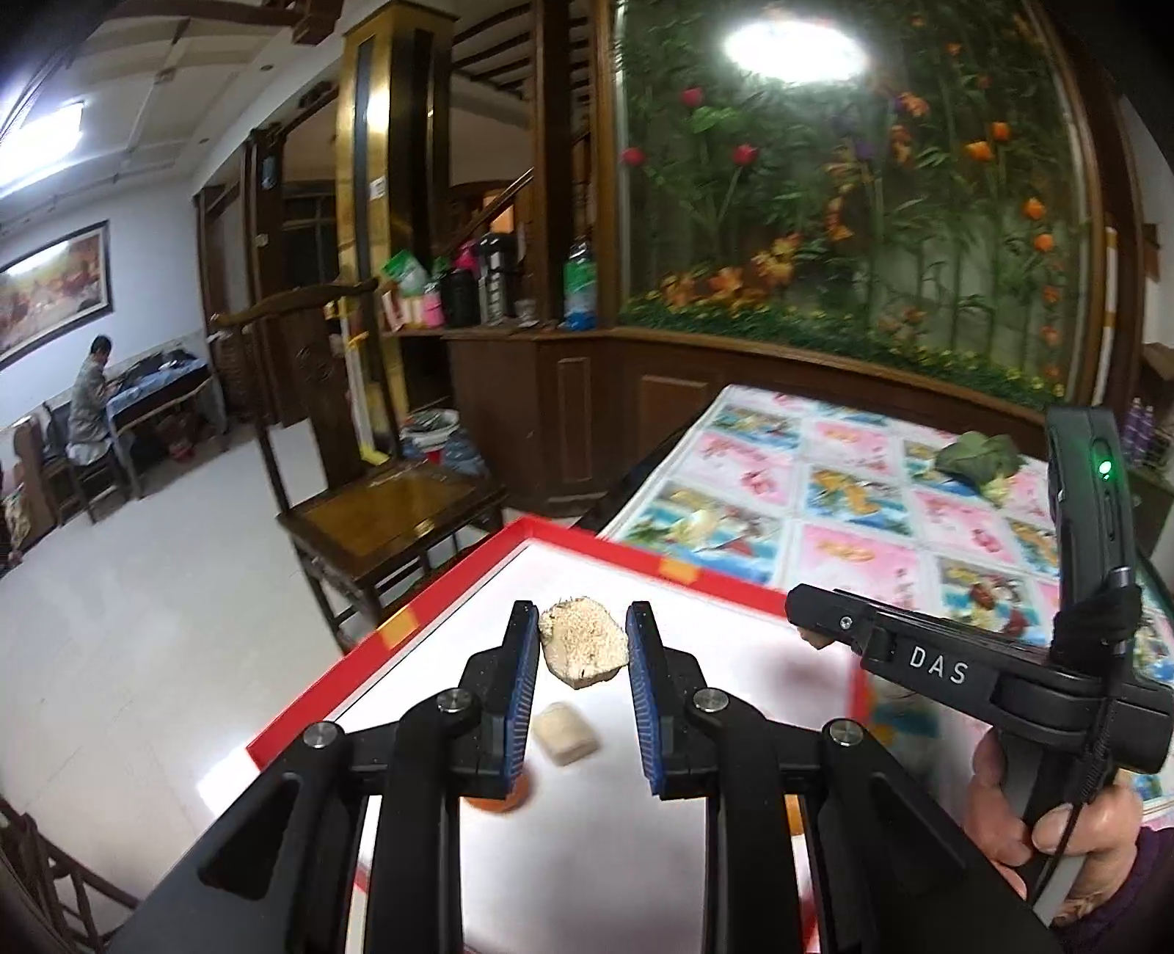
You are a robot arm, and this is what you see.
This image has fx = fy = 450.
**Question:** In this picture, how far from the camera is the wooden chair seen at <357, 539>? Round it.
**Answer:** The depth is 85 cm.

